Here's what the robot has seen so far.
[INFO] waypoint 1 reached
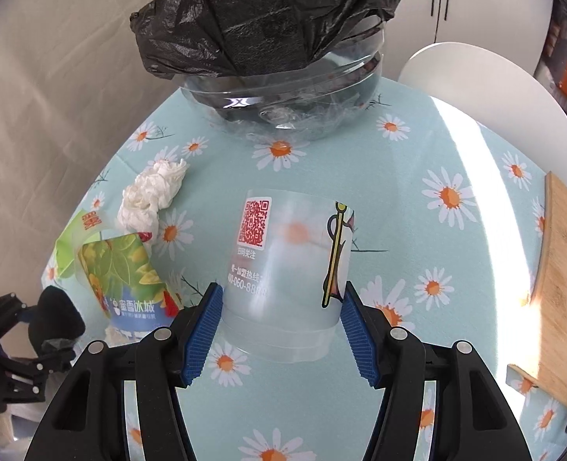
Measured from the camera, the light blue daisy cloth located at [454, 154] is 0.208 m away.
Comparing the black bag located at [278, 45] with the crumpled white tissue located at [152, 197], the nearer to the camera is the black bag.
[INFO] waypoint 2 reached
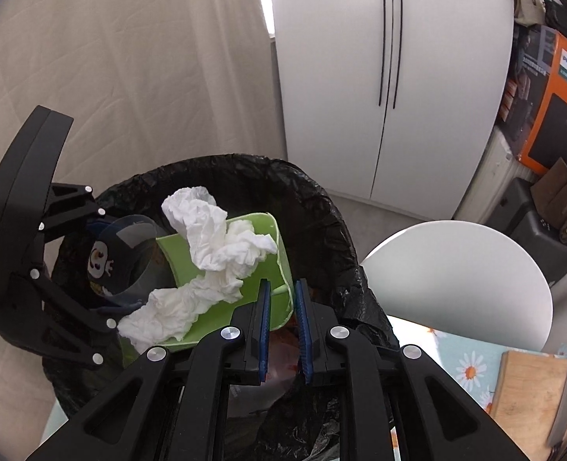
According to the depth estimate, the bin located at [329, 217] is 0.143 m from the camera.
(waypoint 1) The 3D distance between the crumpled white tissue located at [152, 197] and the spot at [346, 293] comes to 0.211 m.
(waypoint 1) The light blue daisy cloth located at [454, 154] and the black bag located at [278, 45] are 0.214 m apart.
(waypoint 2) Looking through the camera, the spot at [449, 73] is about 0.608 m away.
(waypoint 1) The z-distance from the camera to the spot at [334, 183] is 0.222 m.
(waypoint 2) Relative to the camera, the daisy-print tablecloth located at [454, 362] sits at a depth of 0.216 m.
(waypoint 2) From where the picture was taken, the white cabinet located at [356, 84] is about 0.847 m away.
